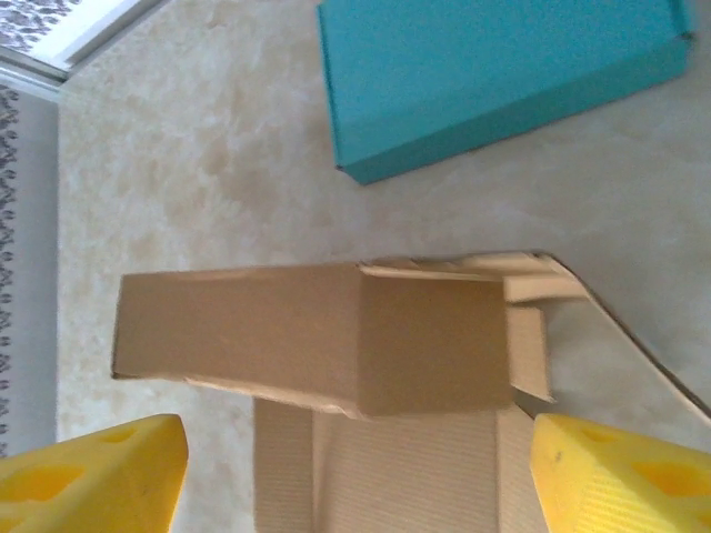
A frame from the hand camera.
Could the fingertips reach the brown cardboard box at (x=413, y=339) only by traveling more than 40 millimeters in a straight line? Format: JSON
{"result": true}
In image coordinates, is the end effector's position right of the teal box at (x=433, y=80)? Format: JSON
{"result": false}
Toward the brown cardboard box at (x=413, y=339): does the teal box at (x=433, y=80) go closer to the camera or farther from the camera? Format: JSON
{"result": "closer"}
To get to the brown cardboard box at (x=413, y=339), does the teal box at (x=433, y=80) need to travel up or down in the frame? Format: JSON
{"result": "down"}
